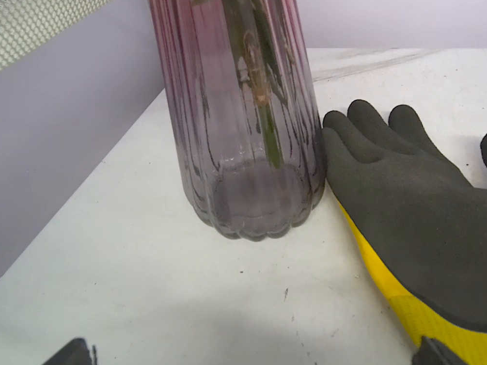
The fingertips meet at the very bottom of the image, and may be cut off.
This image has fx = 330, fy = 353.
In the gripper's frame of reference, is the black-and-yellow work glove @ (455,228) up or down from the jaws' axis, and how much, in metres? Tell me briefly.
Move the gripper 0.021 metres down.

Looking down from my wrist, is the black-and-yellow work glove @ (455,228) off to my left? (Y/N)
N

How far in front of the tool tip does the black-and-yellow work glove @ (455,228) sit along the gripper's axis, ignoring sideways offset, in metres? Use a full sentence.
Along the gripper's pointing direction, the black-and-yellow work glove @ (455,228) lies ahead of the fingertips by 0.088 metres.

